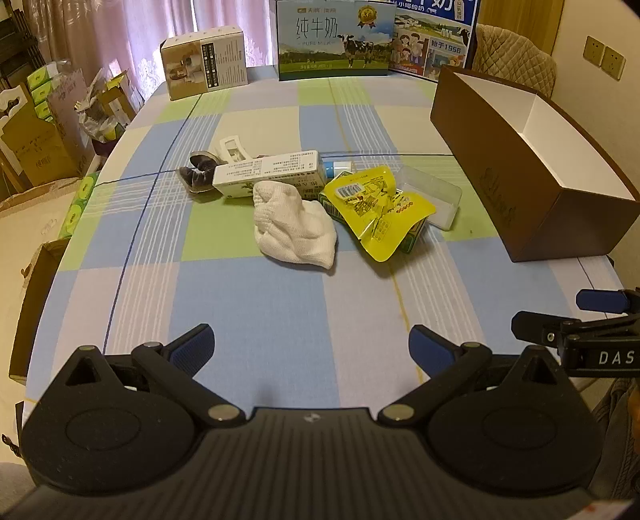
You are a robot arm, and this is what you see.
The z-distance from the camera to the checked-cloth table at x=256, y=303 is 0.271 m.
The Euclidean distance from the checked-cloth table at x=256, y=303 to the quilted chair at x=516, y=55 measures 1.014 m.
The straight-line distance between the spot at x=116, y=72 and the spot at x=538, y=227 is 1.894 m.
The spot at x=525, y=279 has a depth from the camera of 0.284 m.
Subtracting the depth of the spot at x=245, y=169 from that of the spot at x=198, y=77 gives 0.217 m.
Comparing the quilted chair at x=516, y=55 with the spot at x=189, y=354, the object at greater depth is the quilted chair at x=516, y=55.
The spot at x=116, y=72 sits 1.162 m from the camera.
In this image, the depth of the spot at x=295, y=404 is roughly 0.214 m.
